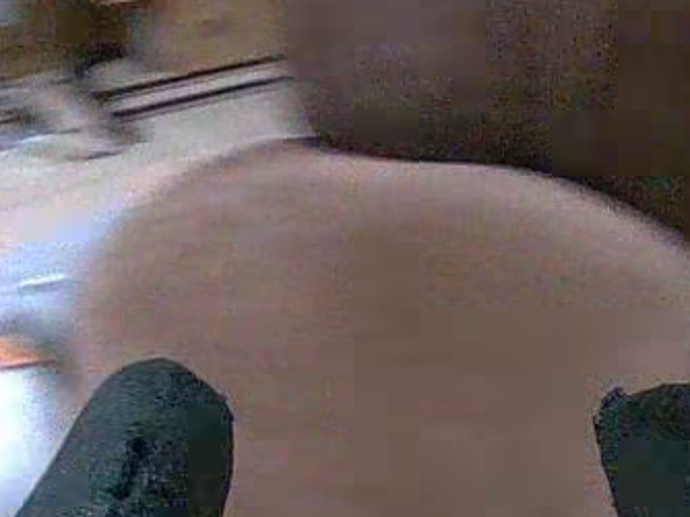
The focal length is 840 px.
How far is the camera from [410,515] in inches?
17.09

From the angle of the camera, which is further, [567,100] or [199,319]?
[567,100]

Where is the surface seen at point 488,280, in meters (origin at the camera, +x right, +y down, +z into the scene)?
(0.106, 0.017, 0.616)

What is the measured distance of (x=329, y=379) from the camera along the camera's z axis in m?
0.520

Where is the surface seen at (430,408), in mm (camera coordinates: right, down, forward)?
(52, 91, 497)

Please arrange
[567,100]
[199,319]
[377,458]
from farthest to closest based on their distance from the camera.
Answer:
1. [567,100]
2. [199,319]
3. [377,458]

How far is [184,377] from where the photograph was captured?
0.310ft

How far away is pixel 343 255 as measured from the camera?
2.091 ft

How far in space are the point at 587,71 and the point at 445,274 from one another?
0.279 m

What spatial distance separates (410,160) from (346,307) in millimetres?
327

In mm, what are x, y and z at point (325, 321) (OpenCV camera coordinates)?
(-13, 44, 568)

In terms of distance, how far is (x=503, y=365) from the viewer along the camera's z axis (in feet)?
1.744

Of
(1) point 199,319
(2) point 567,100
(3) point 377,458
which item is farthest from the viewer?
(2) point 567,100

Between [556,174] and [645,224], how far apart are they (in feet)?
0.388

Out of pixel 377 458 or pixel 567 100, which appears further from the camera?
pixel 567 100

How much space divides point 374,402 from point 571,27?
44.4 centimetres

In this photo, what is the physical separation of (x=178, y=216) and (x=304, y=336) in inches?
8.96

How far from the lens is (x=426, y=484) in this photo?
1.476 ft

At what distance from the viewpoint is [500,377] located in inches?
20.54

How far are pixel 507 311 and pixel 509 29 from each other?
0.338 m

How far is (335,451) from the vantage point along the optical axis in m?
0.472

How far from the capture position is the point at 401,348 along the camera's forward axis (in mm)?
542

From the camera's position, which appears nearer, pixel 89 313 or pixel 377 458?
pixel 377 458
